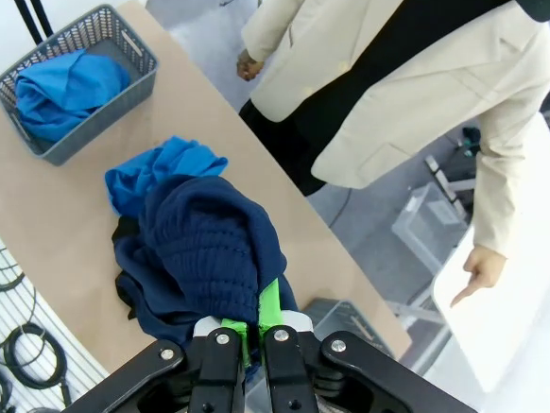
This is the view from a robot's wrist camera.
Q: Which is farther away in this picture, the point at 74,285 or the point at 223,24?
A: the point at 223,24
Q: In this picture, how far from the camera is the point at 388,174 (meters)?
A: about 2.009 meters
Q: From the camera's viewpoint, is the point at 328,152 closer in than the point at 505,244? (Y/N)
A: N
Q: dist the point at 505,244 to the point at 74,285 (meters)?
A: about 0.880 meters
Q: Depth to the point at 52,385, please. Measure in meters.
A: about 0.667 meters
Q: Where along the depth axis is the point at 541,164, counting from the camera (meters)?
A: about 1.224 meters
